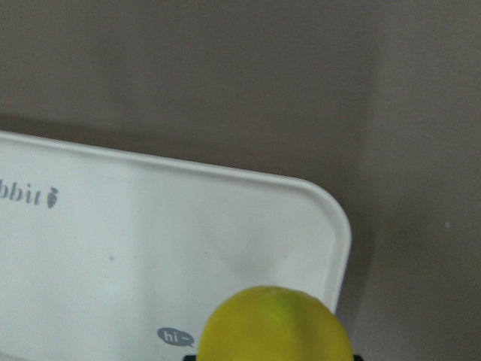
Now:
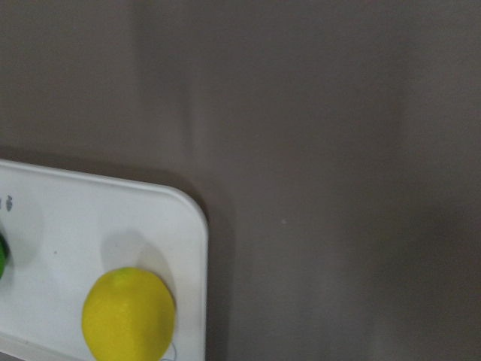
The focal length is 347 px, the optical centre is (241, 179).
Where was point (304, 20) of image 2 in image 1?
out of view
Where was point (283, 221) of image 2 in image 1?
[444, 225]
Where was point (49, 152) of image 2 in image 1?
[120, 131]
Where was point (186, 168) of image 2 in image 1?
[321, 155]
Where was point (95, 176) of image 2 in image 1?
[191, 164]
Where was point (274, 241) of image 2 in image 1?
[426, 248]
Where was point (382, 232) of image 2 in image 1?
out of view
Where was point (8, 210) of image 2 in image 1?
[49, 206]
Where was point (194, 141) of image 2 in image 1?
[339, 121]
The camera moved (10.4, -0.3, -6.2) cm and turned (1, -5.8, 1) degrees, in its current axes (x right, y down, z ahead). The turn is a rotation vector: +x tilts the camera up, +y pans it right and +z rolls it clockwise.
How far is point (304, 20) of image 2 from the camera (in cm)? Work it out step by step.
Same point in image 1: out of view, so can't triangulate
Depth by eye ≈ 19.8 cm
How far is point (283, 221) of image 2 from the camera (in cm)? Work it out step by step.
Same point in image 1: (444, 225)
Lens distortion: small
Without the rotation = (444, 225) rotated by (-1, 5.8, -1) degrees = (496, 230)
Disparity in x = 496 − 283 = 213 px
Pixels from centre = 496 − 241 = 255 px
Depth = (focal length × move right − pixels from centre × move ahead) / disparity = (347 × 10.4 − 255 × (-6.2)) / 213 = (3608.8 − (-1581)) / 213 = 5189.8 / 213 = 24.4 cm
